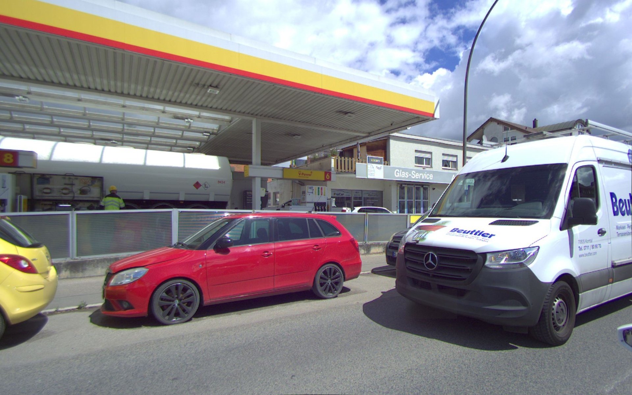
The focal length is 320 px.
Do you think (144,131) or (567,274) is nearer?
(567,274)

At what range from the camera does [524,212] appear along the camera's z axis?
161 inches

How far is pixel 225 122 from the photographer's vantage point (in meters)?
15.4

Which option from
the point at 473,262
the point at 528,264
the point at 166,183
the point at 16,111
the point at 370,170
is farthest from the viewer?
the point at 370,170

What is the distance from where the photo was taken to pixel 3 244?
3572 mm

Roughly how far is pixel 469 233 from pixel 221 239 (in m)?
3.36

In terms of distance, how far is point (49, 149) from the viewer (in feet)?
37.0

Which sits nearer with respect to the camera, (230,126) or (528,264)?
(528,264)

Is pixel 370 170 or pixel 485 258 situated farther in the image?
pixel 370 170

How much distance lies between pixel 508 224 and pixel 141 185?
41.6ft

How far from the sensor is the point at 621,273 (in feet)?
15.4

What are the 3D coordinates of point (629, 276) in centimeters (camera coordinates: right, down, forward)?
(457, 108, 476)

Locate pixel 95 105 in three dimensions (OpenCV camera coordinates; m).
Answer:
(-8.71, -3.57, 12.69)

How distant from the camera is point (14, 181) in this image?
10.6 metres

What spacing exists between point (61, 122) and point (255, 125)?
995 cm

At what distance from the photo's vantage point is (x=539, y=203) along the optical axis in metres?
4.31

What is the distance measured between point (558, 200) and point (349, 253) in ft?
11.1

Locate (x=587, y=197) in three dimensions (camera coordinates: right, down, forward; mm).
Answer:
(3370, -22, 4063)

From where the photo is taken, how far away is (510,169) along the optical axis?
16.9 feet

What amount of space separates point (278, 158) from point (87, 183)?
50.2ft

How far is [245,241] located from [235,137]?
1482 cm

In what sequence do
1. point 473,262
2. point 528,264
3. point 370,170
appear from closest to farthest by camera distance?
point 528,264, point 473,262, point 370,170

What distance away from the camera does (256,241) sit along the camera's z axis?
493 cm
